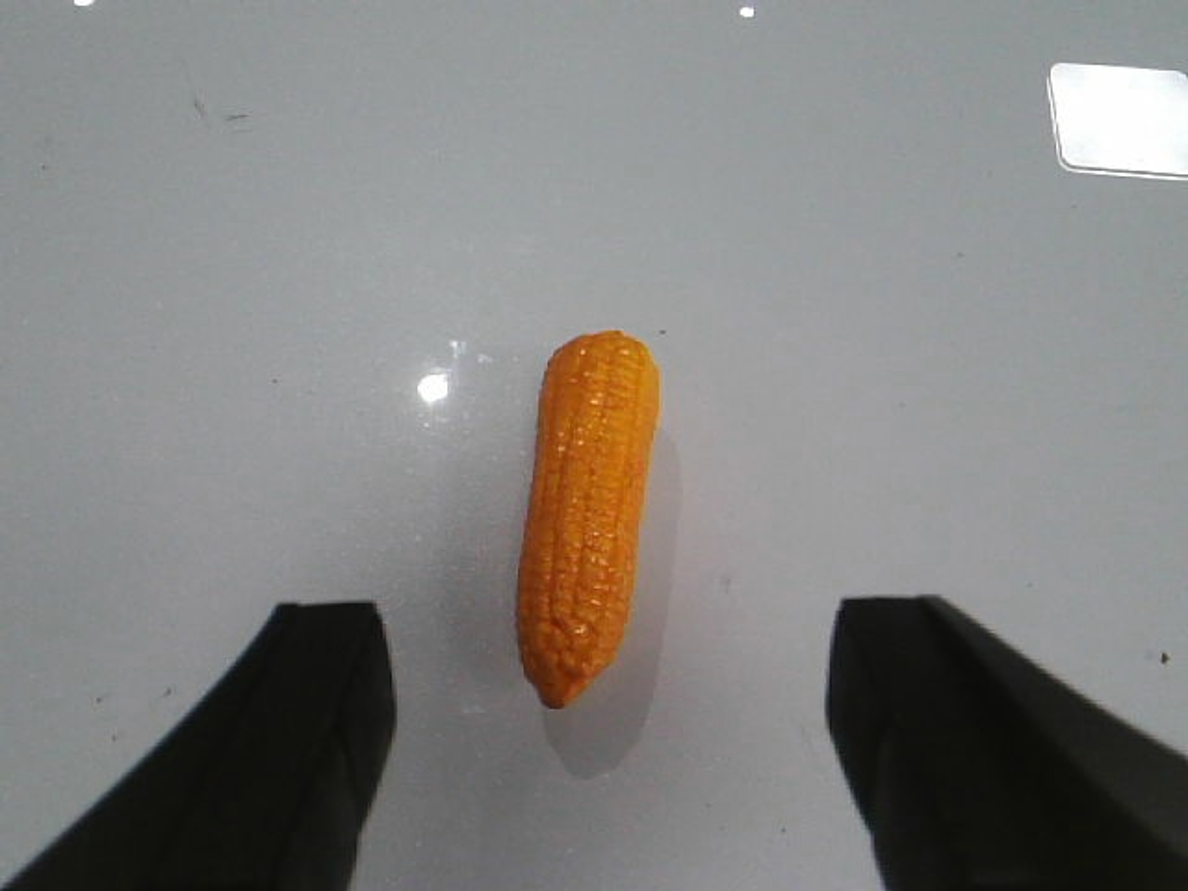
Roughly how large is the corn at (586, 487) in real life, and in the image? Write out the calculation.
True size ~ 13.4 cm
Endpoints: (555, 708), (609, 331)
Size in the image = sqrt((609 - 555)**2 + (708 - 331)**2) = 381 px
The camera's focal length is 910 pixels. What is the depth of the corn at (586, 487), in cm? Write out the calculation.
Depth = focal length * true size / size in the image = 910 * 13.4 / 381 = 32.0 cm
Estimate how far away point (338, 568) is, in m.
0.34
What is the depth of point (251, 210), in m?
0.42
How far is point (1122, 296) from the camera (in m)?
0.39
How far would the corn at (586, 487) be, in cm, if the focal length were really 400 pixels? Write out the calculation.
Depth = focal length * true size / size in the image = 400 * 13.4 / 381 = 14.1 cm
